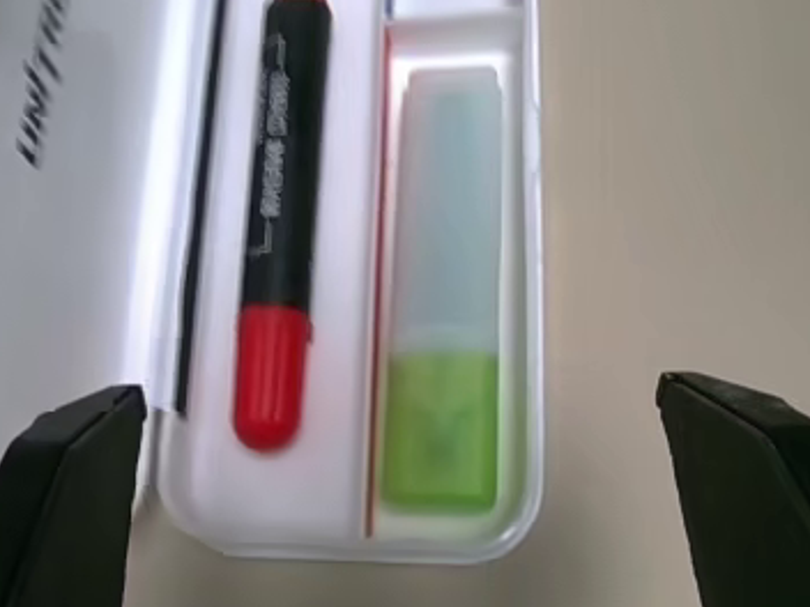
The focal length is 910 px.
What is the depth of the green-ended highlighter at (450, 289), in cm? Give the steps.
Physical size ≈ 2.5 cm
Edges: (395, 287), (498, 291)
Apparent size = sqrt((498 - 395)^2 + (291 - 287)^2) = 103 px
Distance = focal length * physical size / apparent size = 910 * 2.5 / 103 = 22.1 cm
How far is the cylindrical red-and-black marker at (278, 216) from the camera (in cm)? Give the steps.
Physical size ≈ 1.6 cm
Edges: (250, 214), (314, 219)
Apparent size = sqrt((314 - 250)^2 + (219 - 214)^2) = 64 px
Distance = focal length * physical size / apparent size = 910 * 1.6 / 64 = 22.8 cm
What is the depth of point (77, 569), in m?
0.097
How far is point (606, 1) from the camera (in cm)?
24.0
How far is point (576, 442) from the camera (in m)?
0.207
